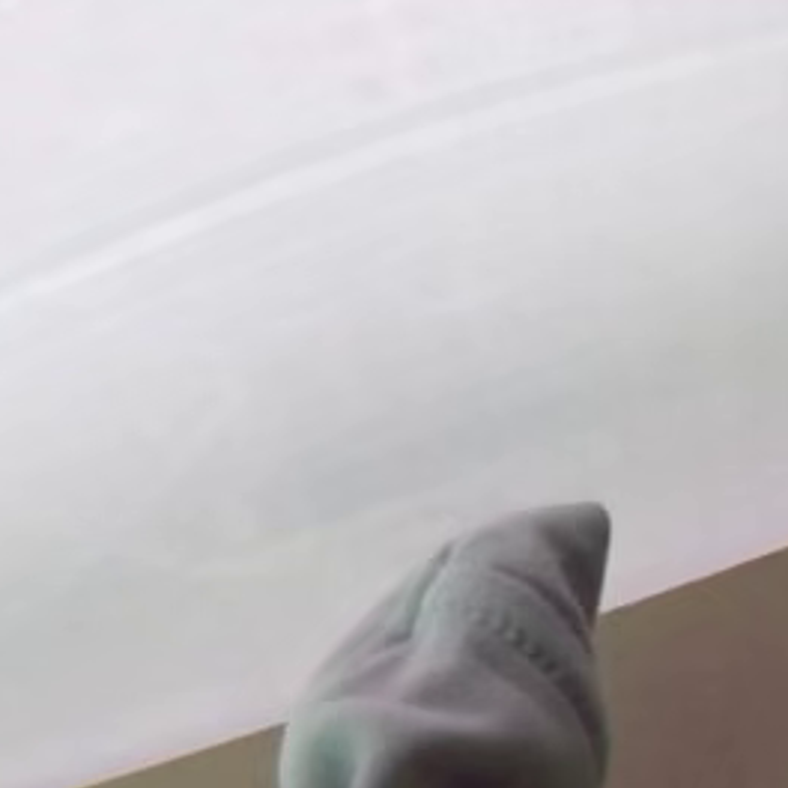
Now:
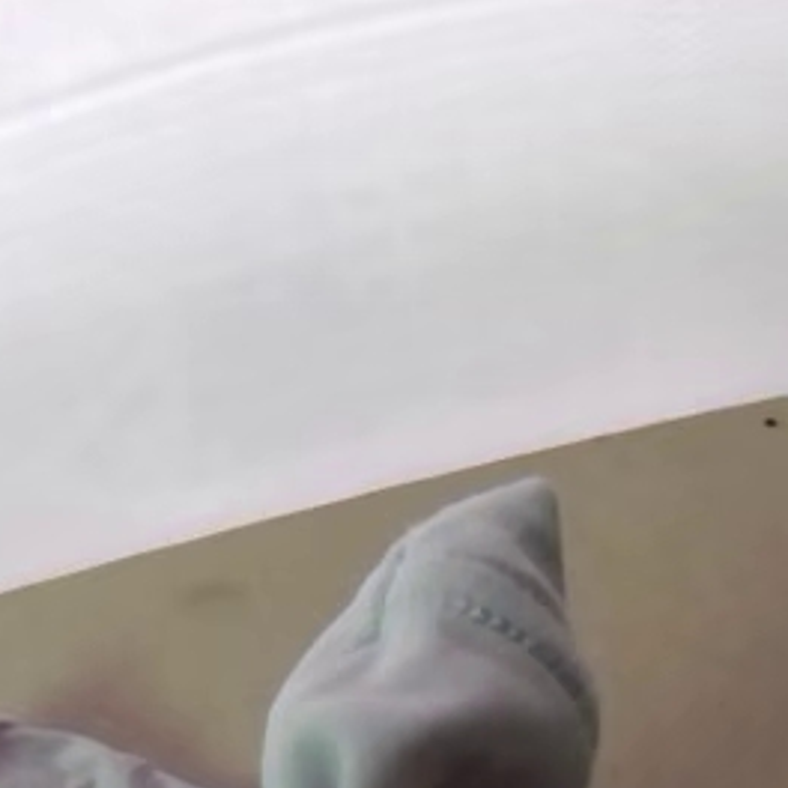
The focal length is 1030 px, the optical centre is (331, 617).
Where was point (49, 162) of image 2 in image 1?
[158, 310]
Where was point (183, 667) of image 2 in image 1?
out of view
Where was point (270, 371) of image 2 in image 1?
[413, 512]
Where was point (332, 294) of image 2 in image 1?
[475, 425]
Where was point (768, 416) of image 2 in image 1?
out of view
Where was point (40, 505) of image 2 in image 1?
[174, 667]
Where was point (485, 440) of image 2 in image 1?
[637, 558]
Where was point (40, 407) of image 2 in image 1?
[168, 569]
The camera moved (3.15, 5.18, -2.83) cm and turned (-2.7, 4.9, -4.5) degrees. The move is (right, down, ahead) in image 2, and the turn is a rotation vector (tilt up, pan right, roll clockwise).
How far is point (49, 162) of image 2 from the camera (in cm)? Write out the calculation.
Same point in image 1: (158, 310)
Lens distortion: too large to triangulate
Estimated depth: about 39.3 cm
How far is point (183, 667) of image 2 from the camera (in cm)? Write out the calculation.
Same point in image 1: out of view, so can't triangulate
Estimated depth: about 45.1 cm
